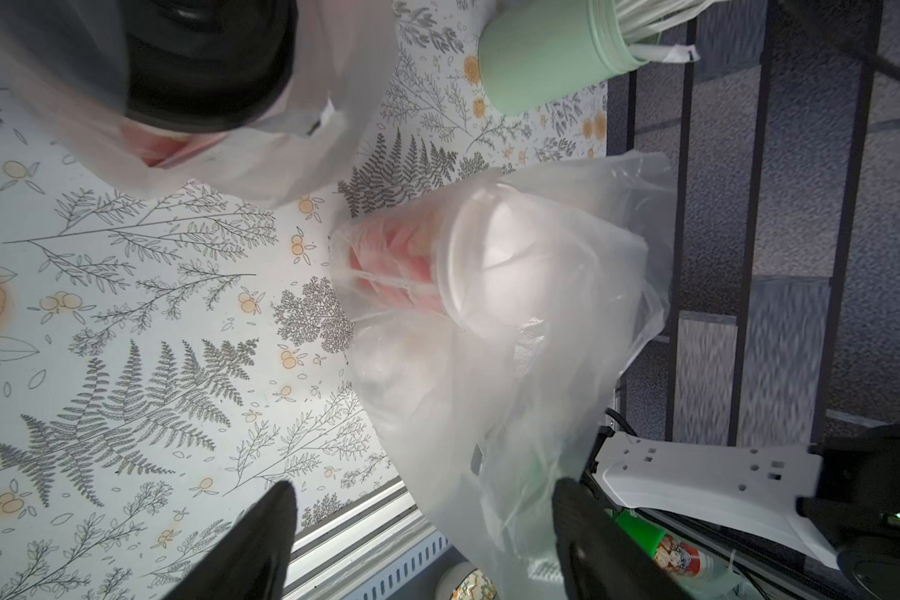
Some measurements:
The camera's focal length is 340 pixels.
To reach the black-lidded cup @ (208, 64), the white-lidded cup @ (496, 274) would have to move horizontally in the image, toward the left.
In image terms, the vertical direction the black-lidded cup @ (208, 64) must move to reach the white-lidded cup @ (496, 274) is down.
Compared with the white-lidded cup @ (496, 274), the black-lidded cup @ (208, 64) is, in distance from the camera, closer.
